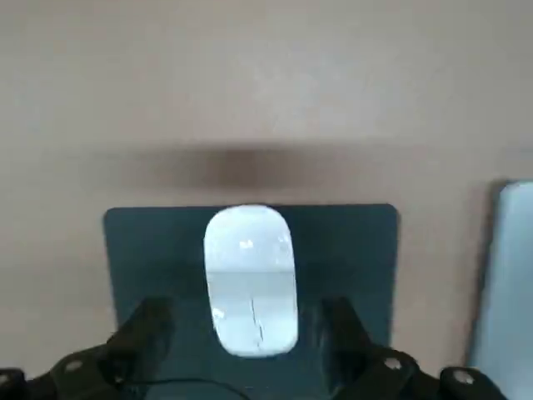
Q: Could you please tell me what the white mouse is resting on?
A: The white mouse is resting on a dark rectangular pad.
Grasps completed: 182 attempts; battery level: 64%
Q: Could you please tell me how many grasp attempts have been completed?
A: 182 grasp attempts have been completed.
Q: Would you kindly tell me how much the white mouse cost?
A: Sorry, I can't tell its price.
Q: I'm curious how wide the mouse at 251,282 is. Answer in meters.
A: roughly 0.057 m
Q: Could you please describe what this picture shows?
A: A white computer mouse sits on a dark pad on a pale surface, with black gripper parts at the bottom and part of a grey-blue object at the right edge.
